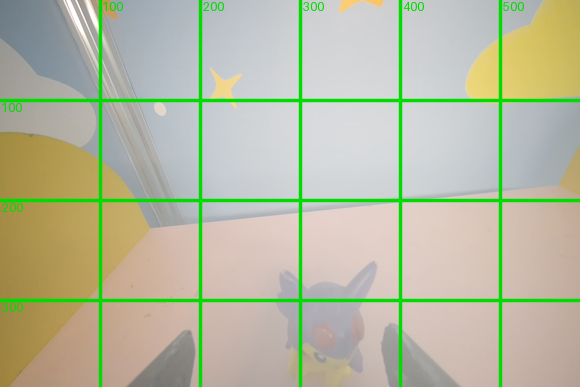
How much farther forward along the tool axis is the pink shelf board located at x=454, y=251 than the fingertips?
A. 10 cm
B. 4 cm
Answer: A
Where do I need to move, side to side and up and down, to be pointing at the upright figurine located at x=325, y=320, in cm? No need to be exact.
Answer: Right 2 cm and up 1 cm.
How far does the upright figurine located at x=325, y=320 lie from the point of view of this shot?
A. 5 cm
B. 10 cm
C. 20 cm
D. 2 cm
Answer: B
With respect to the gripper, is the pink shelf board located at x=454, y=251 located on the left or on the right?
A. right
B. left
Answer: A
